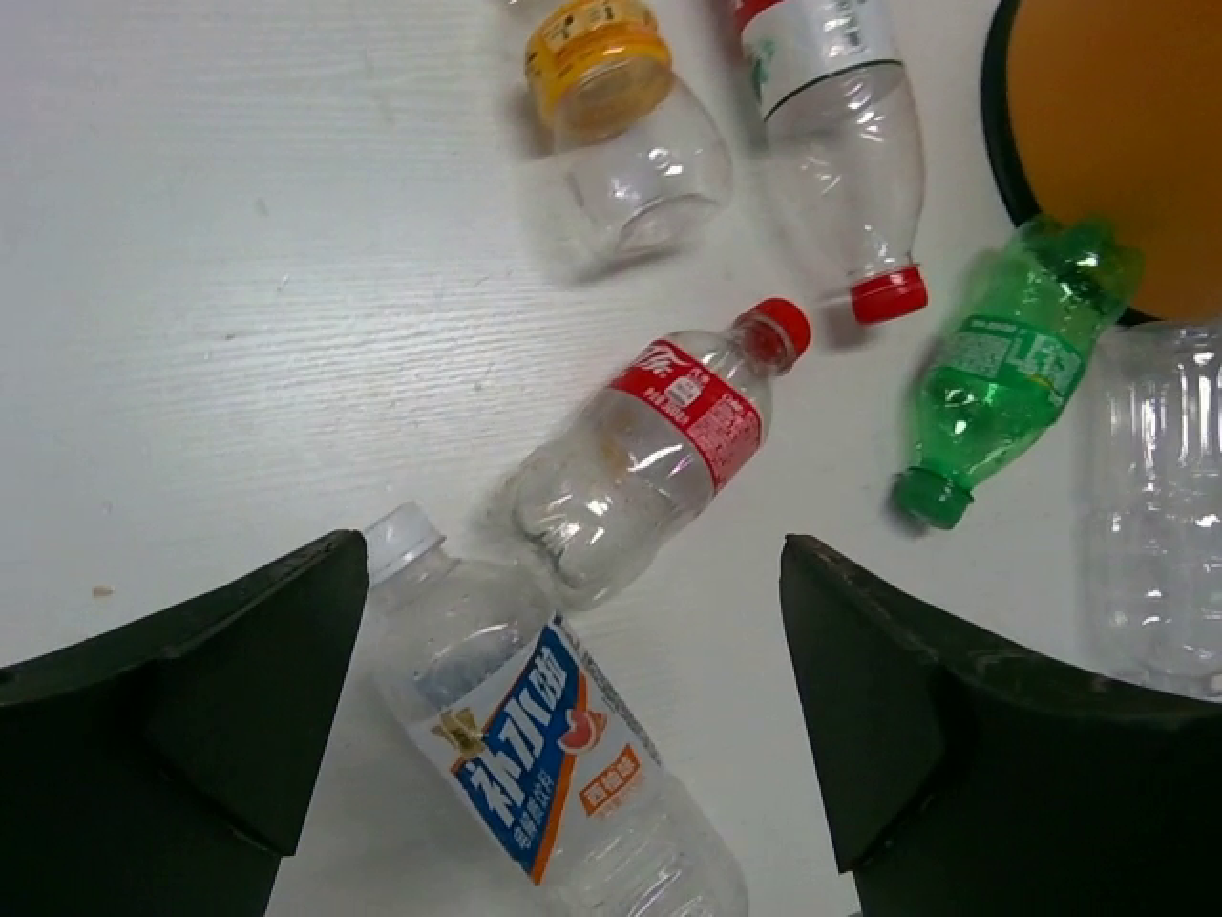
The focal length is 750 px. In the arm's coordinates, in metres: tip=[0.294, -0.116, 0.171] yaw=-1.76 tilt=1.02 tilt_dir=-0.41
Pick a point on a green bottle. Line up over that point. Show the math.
Green bottle: pixel (1003, 377)
Going straight down, the gripper lands at: (448, 544)
Error right in the picture ≈ 0.238 m
Error up in the picture ≈ 0.075 m
Picture right, in the arm's axes = (cos(yaw), sin(yaw)) = (cos(-1.76), sin(-1.76)) = (-0.188, -0.982)
Picture up, in the arm's axes = (-sin(yaw), cos(yaw)) = (0.982, -0.188)
Move = error right × picture right + error up × picture up = 0.238 × (-0.188, -0.982) + 0.075 × (0.982, -0.188) = (0.029, -0.248) m
Goal = tip + move = (0.294, -0.116) + (0.029, -0.248) = (0.323, -0.364) m
Length of the move = √(0.029² + (-0.248)²) = 0.250 m
Lined up to begin with (within 0.02 m)? 0.250 ≥ 0.02, so no
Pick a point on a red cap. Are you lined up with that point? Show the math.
Red cap: pixel (898, 295)
Going straight down, the gripper lands at: (448, 544)
Error right in the picture ≈ 0.185 m
Error up in the picture ≈ 0.109 m
Picture right, in the arm's axes = (cos(yaw), sin(yaw)) = (cos(-1.76), sin(-1.76)) = (-0.188, -0.982)
Picture up, in the arm's axes = (-sin(yaw), cos(yaw)) = (0.982, -0.188)
Move = error right × picture right + error up × picture up = 0.185 × (-0.188, -0.982) + 0.109 × (0.982, -0.188) = (0.072, -0.202) m
Goal = tip + move = (0.294, -0.116) + (0.072, -0.202) = (0.366, -0.318) m
Length of the move = √(0.072² + (-0.202)²) = 0.214 m
Lined up (within 0.02 m)? 0.214 ≥ 0.02, so no
